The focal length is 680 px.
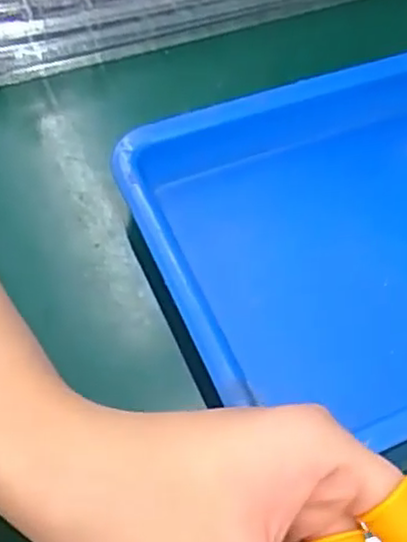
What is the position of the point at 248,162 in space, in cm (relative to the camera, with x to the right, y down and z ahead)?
(2.2, -5.0, 33.3)

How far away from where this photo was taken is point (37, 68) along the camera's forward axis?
367 mm

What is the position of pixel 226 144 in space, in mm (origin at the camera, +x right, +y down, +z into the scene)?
(12, -57, 326)

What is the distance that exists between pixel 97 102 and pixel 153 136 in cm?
6.8

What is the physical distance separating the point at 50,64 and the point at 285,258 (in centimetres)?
15.4

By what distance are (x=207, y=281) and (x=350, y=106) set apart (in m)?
0.113

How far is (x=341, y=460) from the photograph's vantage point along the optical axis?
6.57 inches

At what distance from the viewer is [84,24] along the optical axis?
36.3cm

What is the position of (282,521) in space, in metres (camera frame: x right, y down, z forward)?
(0.020, 0.063, 0.164)

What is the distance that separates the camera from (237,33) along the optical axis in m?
0.387

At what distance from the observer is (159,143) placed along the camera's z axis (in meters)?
0.317

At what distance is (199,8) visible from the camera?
1.236ft

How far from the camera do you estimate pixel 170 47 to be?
380mm

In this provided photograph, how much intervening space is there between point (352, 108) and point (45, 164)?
15.6cm

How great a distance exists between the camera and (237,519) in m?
0.158

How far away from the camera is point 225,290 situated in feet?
1.000

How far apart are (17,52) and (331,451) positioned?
269 millimetres
